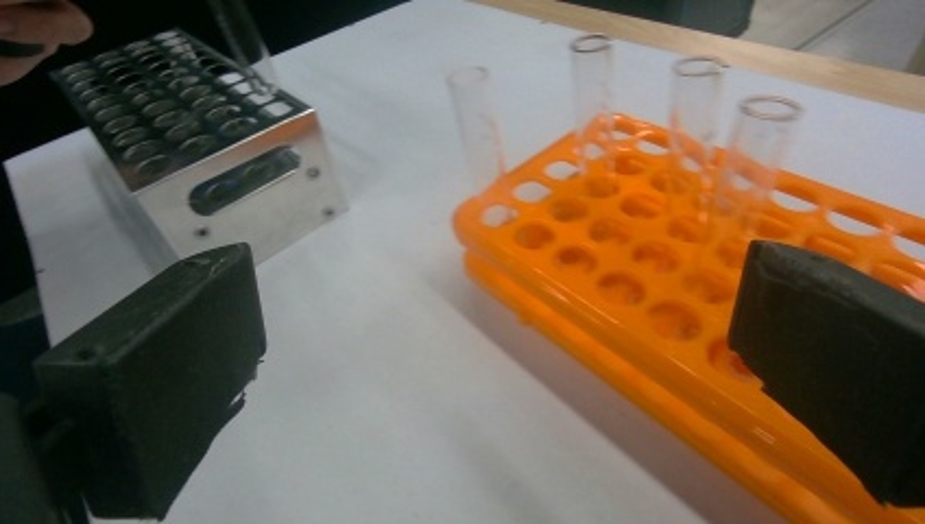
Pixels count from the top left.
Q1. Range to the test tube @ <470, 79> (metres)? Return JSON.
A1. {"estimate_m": 0.175}

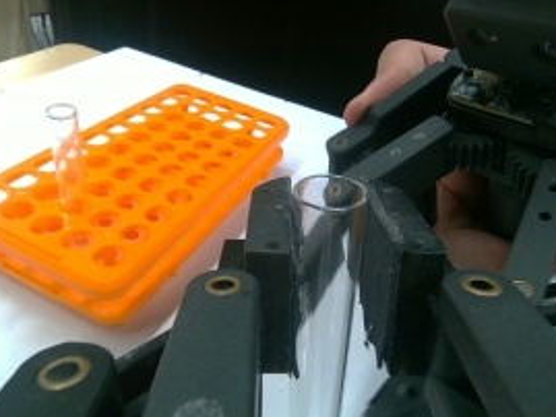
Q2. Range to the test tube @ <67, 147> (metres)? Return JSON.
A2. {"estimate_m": 0.237}

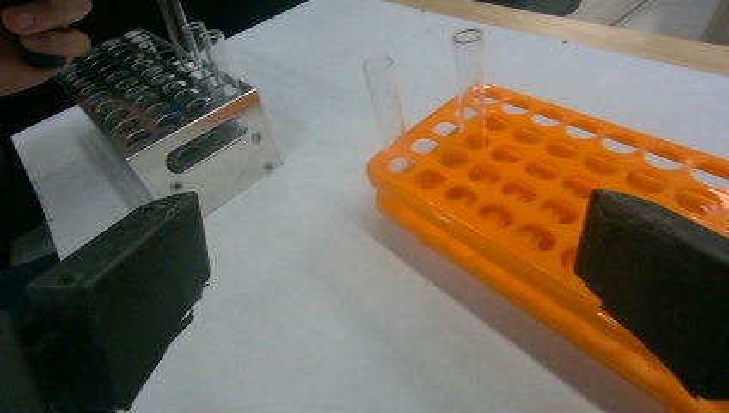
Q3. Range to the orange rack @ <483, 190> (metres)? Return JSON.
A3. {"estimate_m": 0.206}

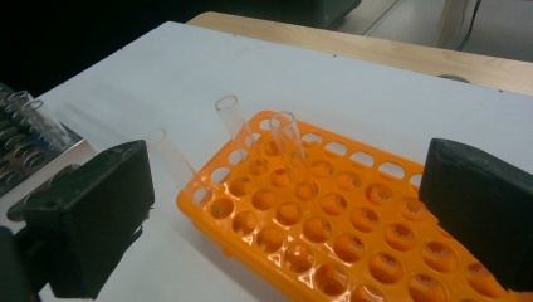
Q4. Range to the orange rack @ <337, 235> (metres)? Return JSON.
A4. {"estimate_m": 0.174}

